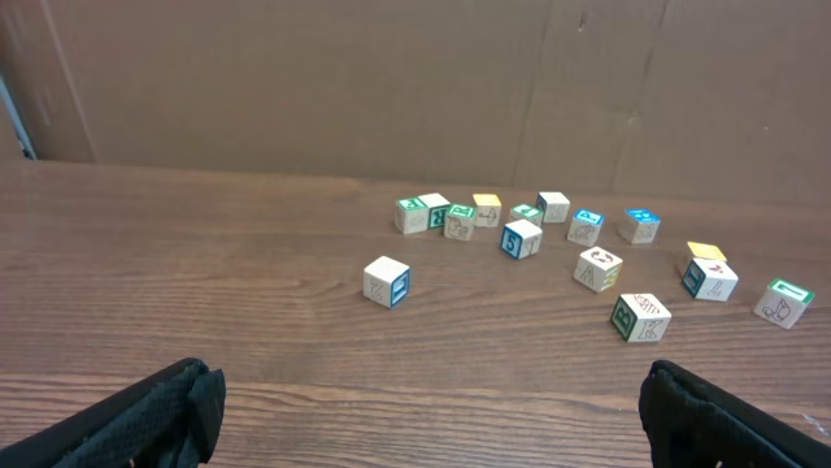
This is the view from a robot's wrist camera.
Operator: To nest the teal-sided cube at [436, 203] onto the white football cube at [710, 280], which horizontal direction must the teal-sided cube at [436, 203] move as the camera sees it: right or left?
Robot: Right
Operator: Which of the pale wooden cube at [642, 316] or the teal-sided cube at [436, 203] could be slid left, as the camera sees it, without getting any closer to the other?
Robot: The teal-sided cube
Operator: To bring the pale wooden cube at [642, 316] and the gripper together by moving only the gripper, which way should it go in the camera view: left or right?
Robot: Right
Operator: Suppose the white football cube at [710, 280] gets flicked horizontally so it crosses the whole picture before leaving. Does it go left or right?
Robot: Left
